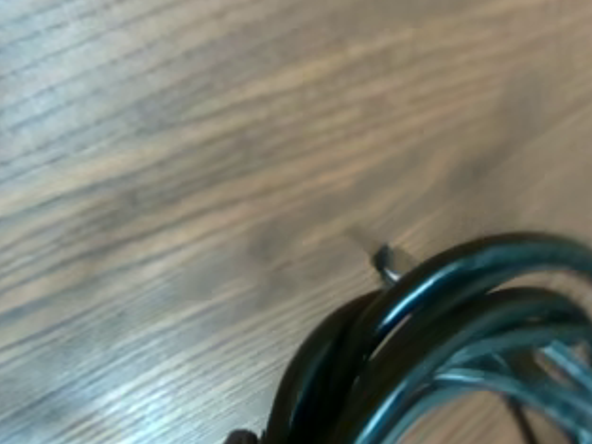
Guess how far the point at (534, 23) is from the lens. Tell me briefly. Roughly 31.4 centimeters.
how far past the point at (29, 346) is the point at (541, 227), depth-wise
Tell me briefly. 12.7 centimeters farther.
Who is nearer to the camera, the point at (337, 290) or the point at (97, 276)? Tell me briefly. It looks like the point at (97, 276) is nearer.
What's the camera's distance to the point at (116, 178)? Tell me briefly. Depth: 22.0 centimeters.
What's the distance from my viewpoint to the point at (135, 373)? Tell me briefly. Its depth is about 23.3 centimeters.
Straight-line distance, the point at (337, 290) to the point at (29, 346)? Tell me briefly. Just about 12.8 centimeters.
